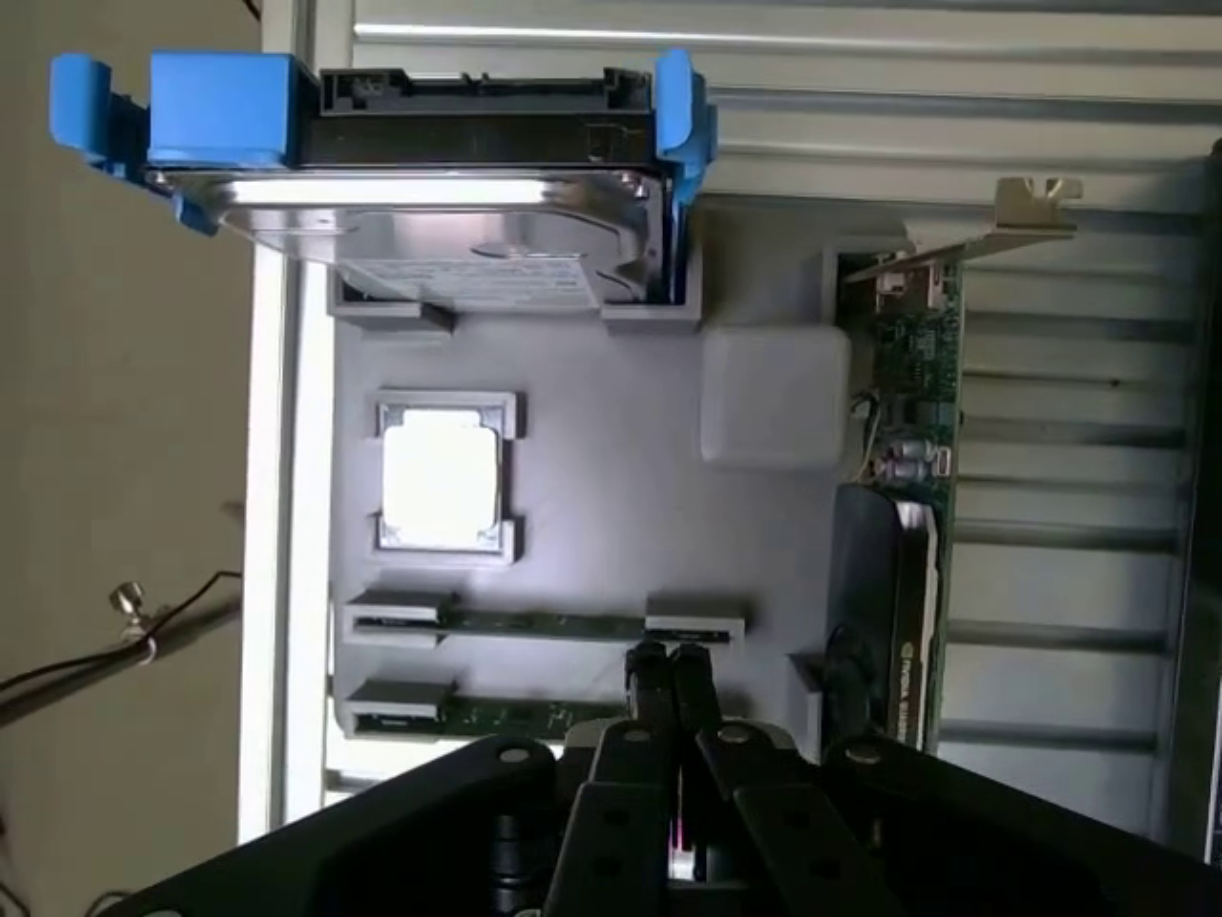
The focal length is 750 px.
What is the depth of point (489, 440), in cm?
27.5
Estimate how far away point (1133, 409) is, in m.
0.281
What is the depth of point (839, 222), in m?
0.282
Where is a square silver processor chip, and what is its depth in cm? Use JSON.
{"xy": [443, 520], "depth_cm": 27.7}
